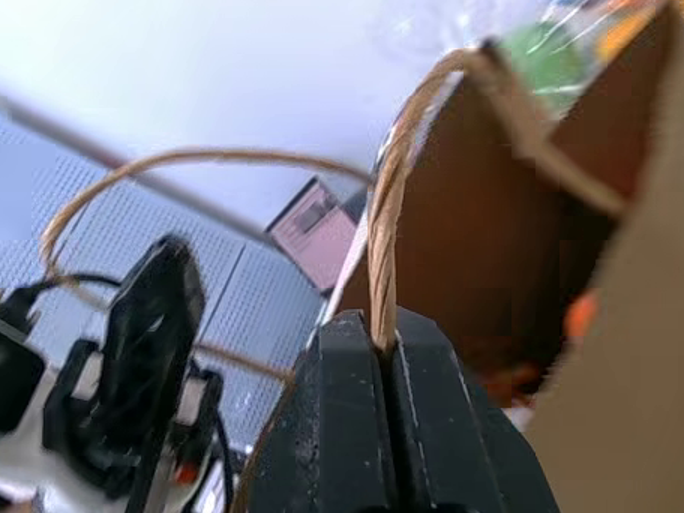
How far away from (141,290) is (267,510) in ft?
0.447

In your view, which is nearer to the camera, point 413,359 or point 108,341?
point 413,359

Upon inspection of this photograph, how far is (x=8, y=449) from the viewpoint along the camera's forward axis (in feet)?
0.677

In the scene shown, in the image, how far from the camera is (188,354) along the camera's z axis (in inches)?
7.72

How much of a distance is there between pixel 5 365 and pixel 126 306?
71mm

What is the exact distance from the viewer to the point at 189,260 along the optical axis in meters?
0.190

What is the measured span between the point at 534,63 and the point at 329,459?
502 millimetres

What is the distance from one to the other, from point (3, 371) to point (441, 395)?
7.89 inches

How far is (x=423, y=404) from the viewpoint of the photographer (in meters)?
0.068

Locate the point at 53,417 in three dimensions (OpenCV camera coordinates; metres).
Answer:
(-0.103, 0.058, 0.205)

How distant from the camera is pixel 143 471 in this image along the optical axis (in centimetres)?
20.4

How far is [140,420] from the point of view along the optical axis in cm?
20.0

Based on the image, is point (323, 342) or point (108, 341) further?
point (108, 341)

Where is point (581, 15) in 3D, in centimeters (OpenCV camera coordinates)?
(18.4, -18.6, 46.7)

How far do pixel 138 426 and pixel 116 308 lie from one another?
0.149 feet

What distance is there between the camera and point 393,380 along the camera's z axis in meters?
0.075

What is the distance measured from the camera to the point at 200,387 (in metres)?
0.228

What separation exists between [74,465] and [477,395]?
0.614ft

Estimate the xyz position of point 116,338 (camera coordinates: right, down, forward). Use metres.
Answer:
(-0.072, 0.026, 0.186)

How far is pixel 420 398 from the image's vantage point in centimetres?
6.9
